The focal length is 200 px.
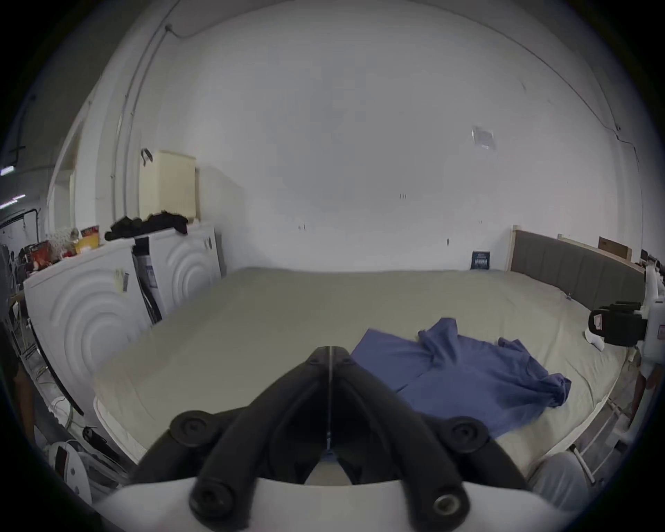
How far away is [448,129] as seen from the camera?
95.9cm

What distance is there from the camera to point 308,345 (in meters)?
0.518

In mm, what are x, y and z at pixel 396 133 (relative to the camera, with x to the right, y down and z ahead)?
(402, -840, 1012)

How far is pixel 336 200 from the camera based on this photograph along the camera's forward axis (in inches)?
45.73

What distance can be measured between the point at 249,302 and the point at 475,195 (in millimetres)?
1499

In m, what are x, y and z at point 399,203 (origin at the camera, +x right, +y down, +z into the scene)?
(0.415, -0.396, 1.135)

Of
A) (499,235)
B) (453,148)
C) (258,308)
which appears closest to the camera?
(258,308)

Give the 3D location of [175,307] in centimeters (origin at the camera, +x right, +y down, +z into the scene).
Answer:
(-78.6, 20.3, 76.3)

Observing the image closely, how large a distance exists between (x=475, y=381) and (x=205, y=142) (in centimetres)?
192.7

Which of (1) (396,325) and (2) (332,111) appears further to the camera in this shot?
(2) (332,111)

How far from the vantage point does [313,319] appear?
0.646m

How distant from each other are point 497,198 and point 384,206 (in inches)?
35.44

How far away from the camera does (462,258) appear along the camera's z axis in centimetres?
118.7

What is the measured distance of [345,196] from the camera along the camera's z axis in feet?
3.779

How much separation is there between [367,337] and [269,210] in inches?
40.05

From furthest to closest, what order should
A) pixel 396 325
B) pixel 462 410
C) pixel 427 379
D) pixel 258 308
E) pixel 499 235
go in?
pixel 499 235, pixel 258 308, pixel 396 325, pixel 427 379, pixel 462 410

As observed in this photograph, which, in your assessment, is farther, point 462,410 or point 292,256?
point 292,256

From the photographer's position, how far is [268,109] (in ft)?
3.314

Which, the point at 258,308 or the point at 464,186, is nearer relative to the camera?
the point at 258,308

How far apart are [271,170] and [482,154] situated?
4.847ft

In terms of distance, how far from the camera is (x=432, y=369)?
39.8 cm

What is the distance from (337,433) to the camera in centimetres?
7.8

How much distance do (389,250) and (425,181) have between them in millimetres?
507
